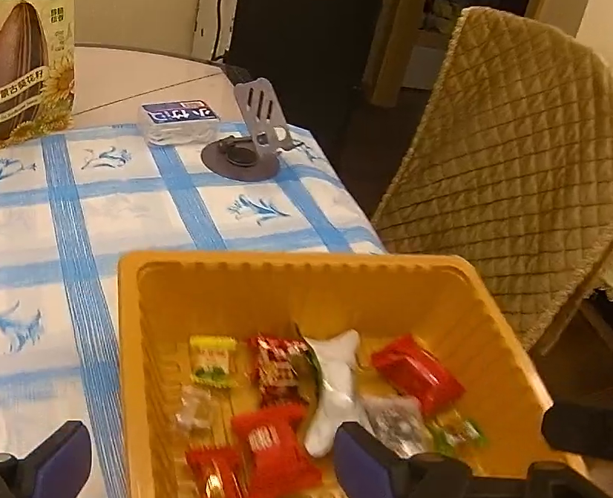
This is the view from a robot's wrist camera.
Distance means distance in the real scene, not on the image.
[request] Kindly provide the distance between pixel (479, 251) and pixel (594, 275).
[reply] roughly 20.4 centimetres
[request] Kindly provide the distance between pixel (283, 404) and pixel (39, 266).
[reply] roughly 22.6 centimetres
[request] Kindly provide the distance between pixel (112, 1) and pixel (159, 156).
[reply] roughly 74.2 centimetres
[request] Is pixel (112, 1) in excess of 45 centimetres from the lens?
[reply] yep
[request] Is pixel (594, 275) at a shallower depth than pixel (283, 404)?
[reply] nope
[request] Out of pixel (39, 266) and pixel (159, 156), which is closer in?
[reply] pixel (39, 266)
